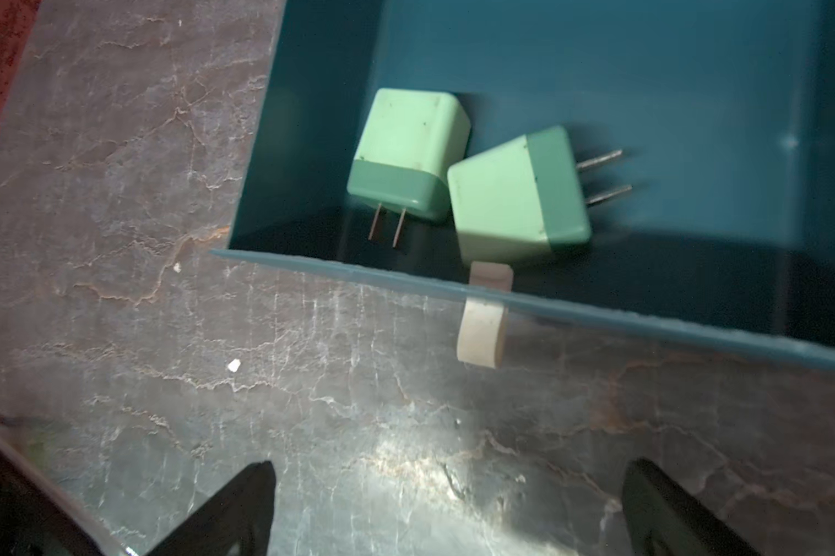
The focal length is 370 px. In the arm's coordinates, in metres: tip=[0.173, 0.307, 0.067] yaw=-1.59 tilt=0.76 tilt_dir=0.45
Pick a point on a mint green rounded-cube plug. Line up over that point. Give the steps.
Mint green rounded-cube plug: pixel (418, 125)
Going straight down, the gripper lands at: (501, 441)
Error right in the picture: about -0.024 m
Error up in the picture: about 0.117 m
Picture right, in the arm's axes = (cos(yaw), sin(yaw)) = (cos(-1.59), sin(-1.59)) = (-0.019, -1.000)
Picture up, in the arm's axes = (-sin(yaw), cos(yaw)) = (1.000, -0.019)
Move = error right * picture right + error up * picture up = -0.024 * (-0.019, -1.000) + 0.117 * (1.000, -0.019) = (0.117, 0.022) m
Goal = tip + move = (0.173, 0.307) + (0.117, 0.022) = (0.290, 0.329) m
Length of the move = sqrt(0.117^2 + 0.022^2) = 0.119 m
Lined up before moving (within 0.02 m)? 0.119 >= 0.02, so no
